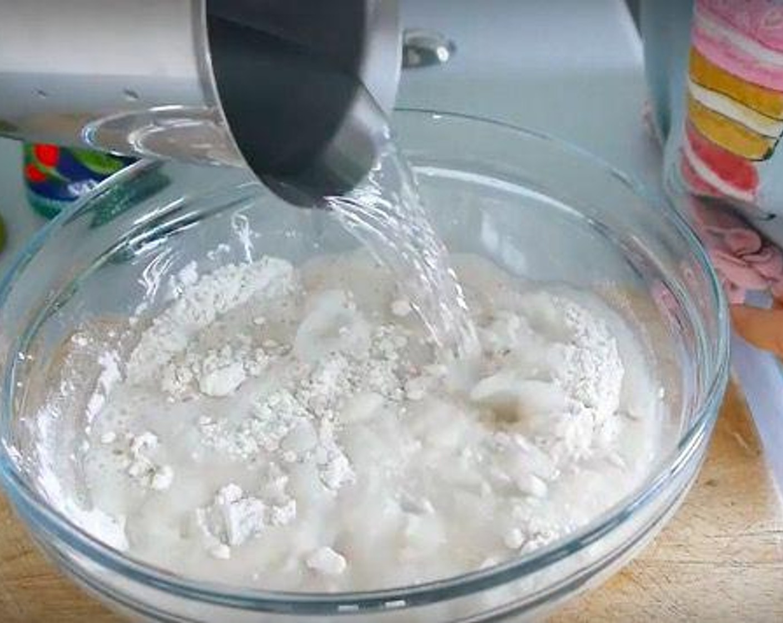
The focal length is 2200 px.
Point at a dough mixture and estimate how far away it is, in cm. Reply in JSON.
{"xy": [361, 427], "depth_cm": 73.2}
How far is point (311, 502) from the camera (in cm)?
71.1
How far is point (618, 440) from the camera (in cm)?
72.9
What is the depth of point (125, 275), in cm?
79.5
